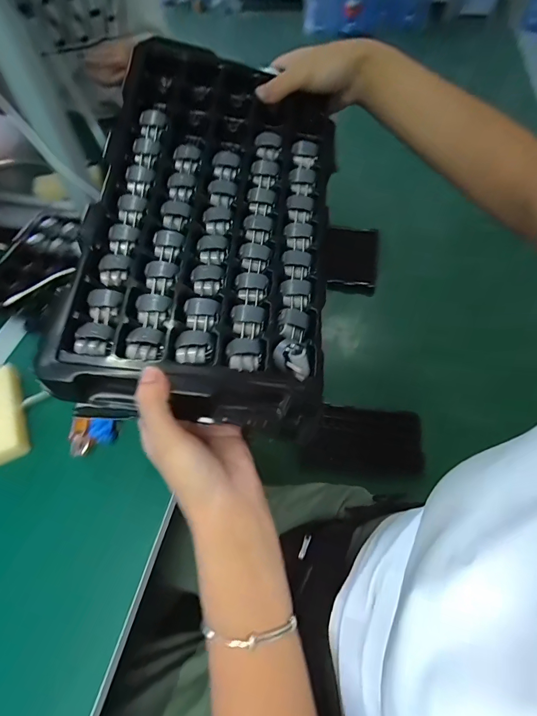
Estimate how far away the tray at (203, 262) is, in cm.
33.9
